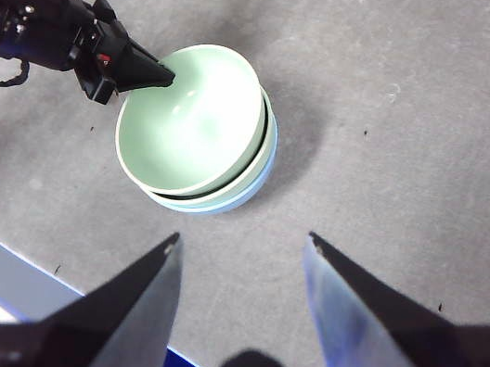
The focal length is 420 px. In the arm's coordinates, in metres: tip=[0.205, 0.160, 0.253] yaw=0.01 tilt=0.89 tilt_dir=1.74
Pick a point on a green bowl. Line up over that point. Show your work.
Green bowl: at (188, 135)
Going straight down, the gripper lands at: (296, 335)
Error right in the image ≈ -0.091 m
Error up in the image ≈ 0.173 m
Image right, in the arm's axes = (cos(yaw), sin(yaw)) = (cos(0.01), sin(0.01)) = (1.000, 0.010)
Image up, in the arm's axes = (-sin(yaw), cos(yaw)) = (-0.010, 1.000)
Move = error right × image right + error up × image up = -0.091 × (1.000, 0.010) + 0.173 × (-0.010, 1.000) = (-0.093, 0.172) m
Goal = tip + move = (0.205, 0.160) + (-0.093, 0.172) = (0.112, 0.332) m
Length of the move = √((-0.093)² + 0.172²) = 0.196 m
Already lined up (within 0.02 m)? 0.196 ≥ 0.02, so no
